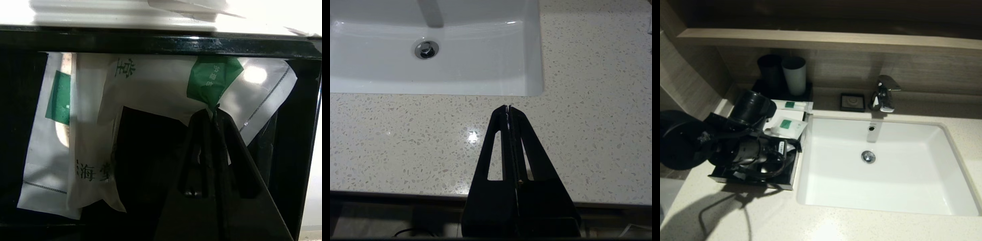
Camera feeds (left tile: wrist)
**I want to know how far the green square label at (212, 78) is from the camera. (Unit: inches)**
The depth of the green square label at (212, 78) is 5.0 inches.

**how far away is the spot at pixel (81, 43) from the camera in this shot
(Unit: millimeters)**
The distance between the lens and the spot at pixel (81, 43) is 103 millimeters.

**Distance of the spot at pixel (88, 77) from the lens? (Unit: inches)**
From the lens, the spot at pixel (88, 77) is about 5.4 inches away.

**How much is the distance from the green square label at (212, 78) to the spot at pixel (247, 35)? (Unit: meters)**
In the real scene, the green square label at (212, 78) and the spot at pixel (247, 35) are separated by 0.029 meters, point to point.

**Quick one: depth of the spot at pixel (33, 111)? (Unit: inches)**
In camera coordinates, the spot at pixel (33, 111) has a depth of 6.2 inches.

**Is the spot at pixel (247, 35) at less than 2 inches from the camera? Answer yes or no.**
no

